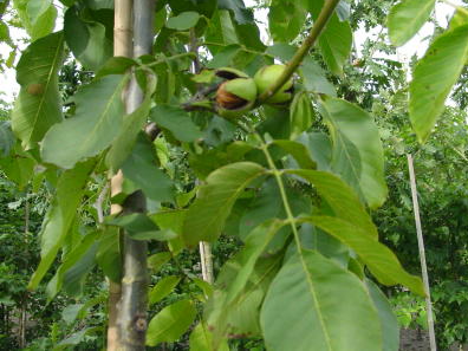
Operator: distance from camera to the cluster of walnuts, in metres? A rough figure will do. Return JSON.
Robot: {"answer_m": 0.89}
Operator: What's the camera depth reading for the leaf stem at (281, 190), in metres? A rough figure will do. Return JSON.
Robot: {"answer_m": 0.85}
Operator: Depth-wise, which is further back, the pale green leaf at (369, 252) or the green leaf at (60, 216)? Return JSON.
Robot: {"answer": "green leaf"}
Operator: farther from camera: the green walnut husk at (270, 80) or the surface at (348, 283)? Return JSON.
Robot: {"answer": "green walnut husk at (270, 80)"}
Operator: Out of the surface at (136, 88) and the surface at (56, 50), which one is the farther away? Return JSON.
Robot: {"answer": "surface at (56, 50)"}
Operator: From this vantage point, how far off is the surface at (239, 98), in metres? A rough figure will do. Return JSON.
Robot: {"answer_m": 0.89}
Operator: Distance, the leaf stem at (281, 190) to the cluster of walnuts at (249, 90), in metres? A rough figure will do. Return JSON.
Robot: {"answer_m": 0.11}
Operator: how far is the pale green leaf at (369, 252) from the green leaf at (60, 216) in real life
Measure in metres. A rough figure will do. Return JSON.
Robot: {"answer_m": 0.34}
